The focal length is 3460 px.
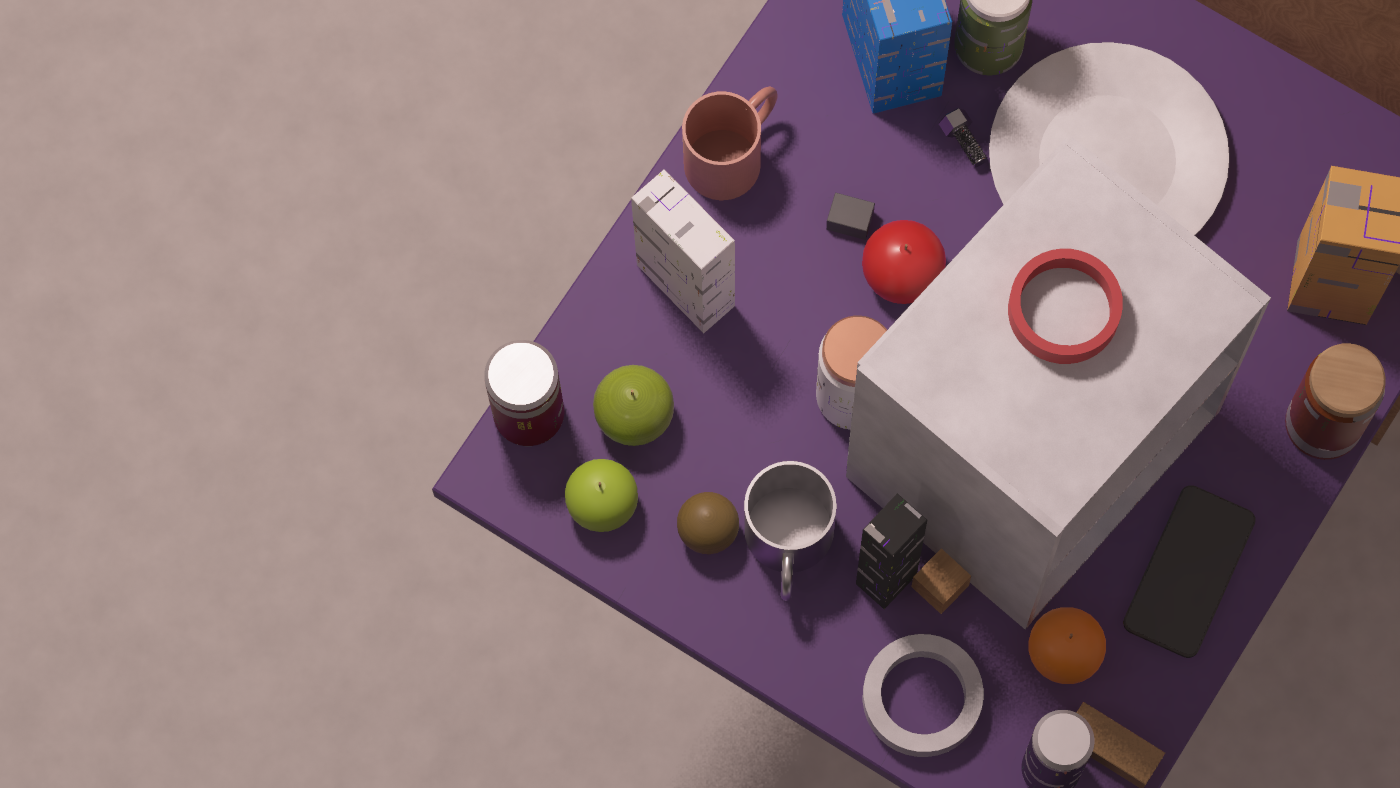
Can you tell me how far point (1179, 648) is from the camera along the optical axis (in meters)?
3.118

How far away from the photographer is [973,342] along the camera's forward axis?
2870 mm

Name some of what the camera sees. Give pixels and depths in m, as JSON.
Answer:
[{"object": "box", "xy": [890, 551], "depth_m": 2.956}, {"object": "bolt", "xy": [963, 135], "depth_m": 3.255}]

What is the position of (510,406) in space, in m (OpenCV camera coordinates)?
(-0.168, 0.011, 3.076)

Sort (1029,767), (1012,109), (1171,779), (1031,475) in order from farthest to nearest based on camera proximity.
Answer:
(1171,779), (1012,109), (1029,767), (1031,475)

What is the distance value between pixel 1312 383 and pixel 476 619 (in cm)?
127.6

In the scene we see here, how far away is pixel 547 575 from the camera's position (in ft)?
13.199

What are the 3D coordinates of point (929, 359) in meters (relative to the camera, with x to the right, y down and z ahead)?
(0.190, -0.029, 2.866)

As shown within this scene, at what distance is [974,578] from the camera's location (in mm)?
3123

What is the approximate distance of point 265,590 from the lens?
4022mm

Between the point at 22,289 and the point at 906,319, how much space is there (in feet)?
5.238

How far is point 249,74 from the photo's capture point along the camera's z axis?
4.213 metres

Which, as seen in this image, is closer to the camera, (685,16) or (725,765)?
(725,765)

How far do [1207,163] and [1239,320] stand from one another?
40.8cm

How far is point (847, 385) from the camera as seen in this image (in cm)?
306.8

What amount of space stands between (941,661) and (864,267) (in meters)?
0.371

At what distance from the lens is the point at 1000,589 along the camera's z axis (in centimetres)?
308.6

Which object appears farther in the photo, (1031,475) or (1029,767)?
(1029,767)
